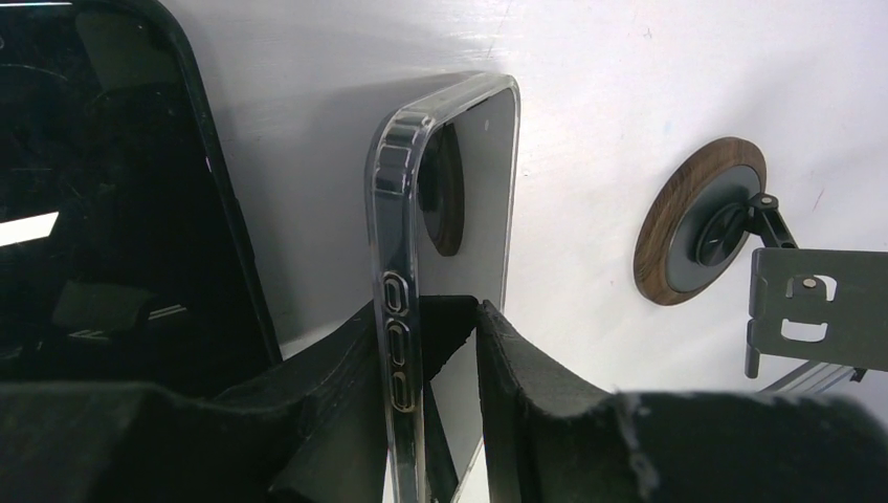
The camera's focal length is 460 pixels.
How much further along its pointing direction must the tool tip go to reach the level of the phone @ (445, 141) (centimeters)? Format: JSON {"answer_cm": 1.0}
